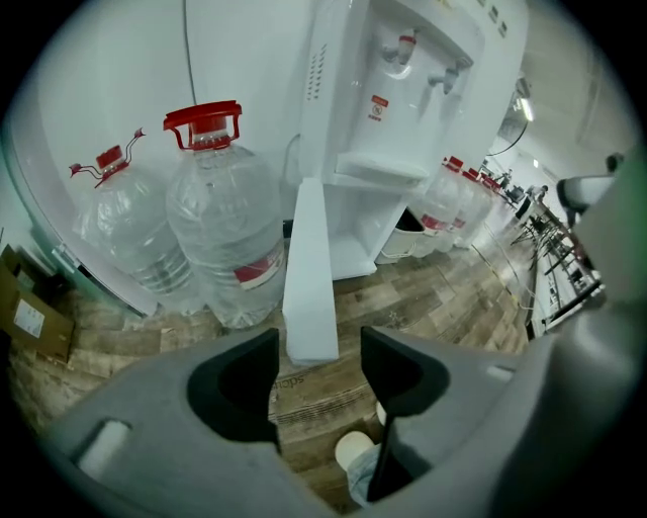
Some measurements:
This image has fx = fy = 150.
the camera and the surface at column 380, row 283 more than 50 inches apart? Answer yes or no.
No.
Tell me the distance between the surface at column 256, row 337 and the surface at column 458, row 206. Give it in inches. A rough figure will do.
33 inches.
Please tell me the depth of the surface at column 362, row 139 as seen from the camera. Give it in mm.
238 millimetres.
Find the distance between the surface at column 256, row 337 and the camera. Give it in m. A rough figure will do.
0.08 metres.
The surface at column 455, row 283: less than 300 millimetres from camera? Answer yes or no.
No.
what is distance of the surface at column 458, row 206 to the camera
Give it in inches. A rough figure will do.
21 inches.
